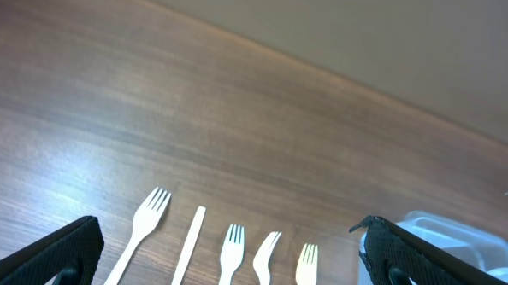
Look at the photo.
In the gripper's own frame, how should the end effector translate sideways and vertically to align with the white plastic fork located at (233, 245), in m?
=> left by 0.002 meters, down by 0.198 meters
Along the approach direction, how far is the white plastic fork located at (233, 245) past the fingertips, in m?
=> 0.169 meters
